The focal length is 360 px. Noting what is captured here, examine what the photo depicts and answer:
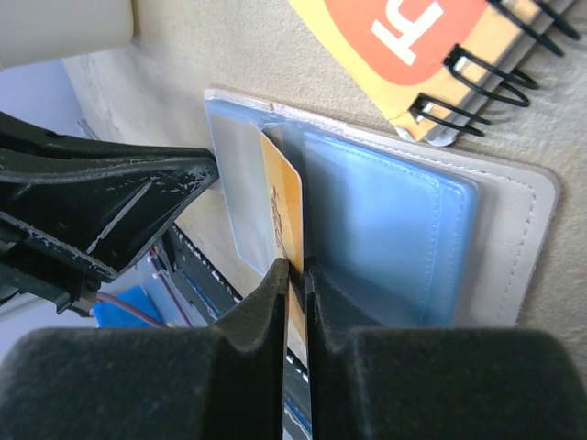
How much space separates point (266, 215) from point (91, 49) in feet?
0.540

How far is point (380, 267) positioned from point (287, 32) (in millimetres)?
84

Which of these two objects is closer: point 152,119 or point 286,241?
point 286,241

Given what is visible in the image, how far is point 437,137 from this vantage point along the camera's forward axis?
0.086m

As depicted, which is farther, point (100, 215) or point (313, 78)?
point (100, 215)

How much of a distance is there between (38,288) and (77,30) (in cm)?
15.0

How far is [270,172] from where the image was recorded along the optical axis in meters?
0.148

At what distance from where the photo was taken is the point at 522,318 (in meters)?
0.093

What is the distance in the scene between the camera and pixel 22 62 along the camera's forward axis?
0.208 m

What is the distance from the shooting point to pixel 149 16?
20.7 centimetres

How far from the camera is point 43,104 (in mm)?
588

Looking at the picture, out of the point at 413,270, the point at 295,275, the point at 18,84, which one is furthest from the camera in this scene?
the point at 18,84

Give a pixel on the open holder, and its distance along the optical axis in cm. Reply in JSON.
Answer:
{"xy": [394, 230], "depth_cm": 10.8}

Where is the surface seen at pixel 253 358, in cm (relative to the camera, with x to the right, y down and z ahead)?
(-0.6, 1.7, 4.6)

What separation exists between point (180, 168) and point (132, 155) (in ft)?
0.080

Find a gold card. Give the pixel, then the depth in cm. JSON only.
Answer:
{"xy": [282, 206], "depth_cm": 13.8}

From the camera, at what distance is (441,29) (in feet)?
0.222

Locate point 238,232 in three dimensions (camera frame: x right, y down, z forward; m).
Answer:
(-0.035, 0.004, 0.211)

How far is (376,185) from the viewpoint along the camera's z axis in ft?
0.356
